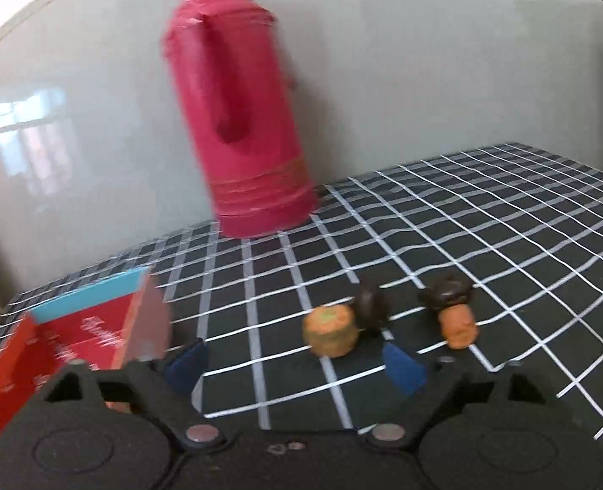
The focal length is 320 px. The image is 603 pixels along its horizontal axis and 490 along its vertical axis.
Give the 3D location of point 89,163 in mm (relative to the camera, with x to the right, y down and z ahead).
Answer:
(-353, -143, 431)

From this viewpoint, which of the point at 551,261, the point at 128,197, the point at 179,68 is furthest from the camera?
the point at 128,197

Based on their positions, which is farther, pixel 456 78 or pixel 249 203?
pixel 456 78

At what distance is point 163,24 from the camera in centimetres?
37.4

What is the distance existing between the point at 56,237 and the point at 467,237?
644 millimetres

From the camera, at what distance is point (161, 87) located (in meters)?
0.416

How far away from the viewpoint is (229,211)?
0.388 metres

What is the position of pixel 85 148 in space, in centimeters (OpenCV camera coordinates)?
(-35.7, -16.9, 41.9)

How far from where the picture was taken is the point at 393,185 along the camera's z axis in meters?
0.445

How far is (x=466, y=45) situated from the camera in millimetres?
469

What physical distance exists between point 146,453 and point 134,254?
47.0 centimetres

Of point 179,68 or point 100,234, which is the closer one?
point 179,68

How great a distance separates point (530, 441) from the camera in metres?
0.044

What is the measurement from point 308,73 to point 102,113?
1.111ft

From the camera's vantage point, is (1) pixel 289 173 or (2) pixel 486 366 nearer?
(2) pixel 486 366

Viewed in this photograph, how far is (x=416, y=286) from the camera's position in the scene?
24.0 centimetres

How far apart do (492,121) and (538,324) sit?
541 millimetres

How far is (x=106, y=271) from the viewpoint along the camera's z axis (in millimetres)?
418

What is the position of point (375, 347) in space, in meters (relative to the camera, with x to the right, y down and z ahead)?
(0.049, 0.066, 0.196)

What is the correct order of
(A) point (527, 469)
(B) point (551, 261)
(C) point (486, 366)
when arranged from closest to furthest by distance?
(A) point (527, 469) → (C) point (486, 366) → (B) point (551, 261)

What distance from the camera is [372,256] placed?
0.962 ft

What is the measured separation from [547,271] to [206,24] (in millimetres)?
400

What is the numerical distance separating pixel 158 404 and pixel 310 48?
0.519m
